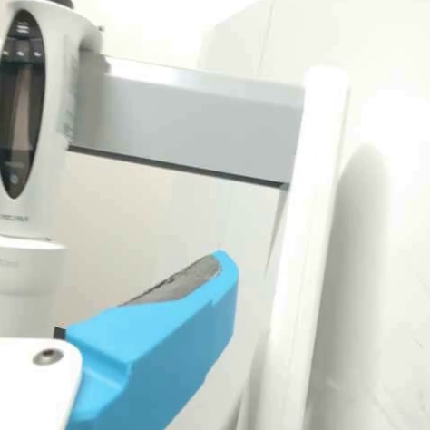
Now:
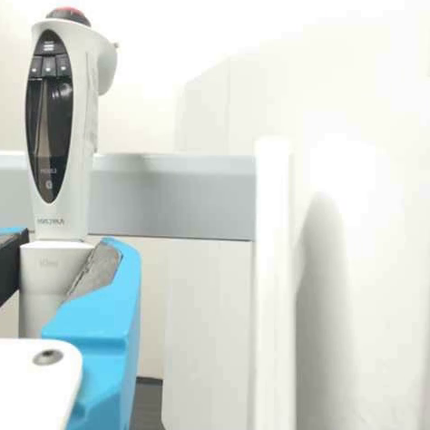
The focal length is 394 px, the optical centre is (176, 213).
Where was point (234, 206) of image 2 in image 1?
[269, 141]
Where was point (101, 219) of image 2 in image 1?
[110, 135]
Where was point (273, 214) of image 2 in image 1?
[315, 155]
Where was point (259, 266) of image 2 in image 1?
[289, 214]
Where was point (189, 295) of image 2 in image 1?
[184, 256]
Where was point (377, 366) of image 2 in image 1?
[407, 345]
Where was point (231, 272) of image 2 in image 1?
[239, 233]
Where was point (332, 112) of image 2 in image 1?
[398, 51]
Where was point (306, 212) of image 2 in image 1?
[343, 168]
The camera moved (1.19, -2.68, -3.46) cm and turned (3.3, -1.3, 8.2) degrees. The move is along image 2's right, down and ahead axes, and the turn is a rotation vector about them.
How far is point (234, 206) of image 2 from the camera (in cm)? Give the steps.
In image 1: (269, 141)
Lens distortion: small
With the camera's turn undone = (269, 141) rotated by (-3.3, 1.3, -8.2) degrees = (268, 151)
Parallax in y = 151 − 206 = -55 px
Pixels from centre = 151 − 213 = -62 px
Depth = (focal length × move down − pixels from centre × move ahead) / parallax = (394 × (-2.68) − (-62) × (-3.46)) / (-55) = (-1055.92 − 214.52) / (-55) = -1270.44 / (-55) = 23.1 cm
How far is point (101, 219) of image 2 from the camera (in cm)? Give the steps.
In image 1: (110, 135)
Lens distortion: small
With the camera's turn undone = (110, 135) rotated by (-3.3, 1.3, -8.2) degrees = (111, 168)
Parallax in y = 168 − 219 = -51 px
Pixels from centre = 168 − 213 = -45 px
Depth = (focal length × move down − pixels from centre × move ahead) / parallax = (394 × (-2.68) − (-45) × (-3.46)) / (-51) = (-1055.92 − 155.7) / (-51) = -1211.62 / (-51) = 23.8 cm
